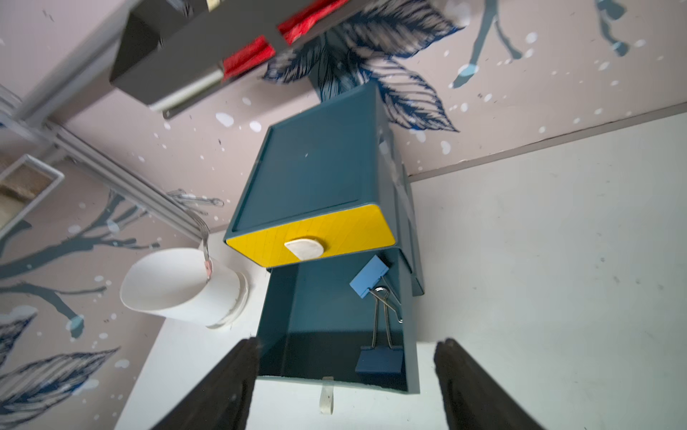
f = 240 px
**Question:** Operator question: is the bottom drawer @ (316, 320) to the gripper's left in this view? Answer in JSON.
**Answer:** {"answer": true}

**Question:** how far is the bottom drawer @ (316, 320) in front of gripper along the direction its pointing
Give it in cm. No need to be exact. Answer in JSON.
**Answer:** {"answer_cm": 17}

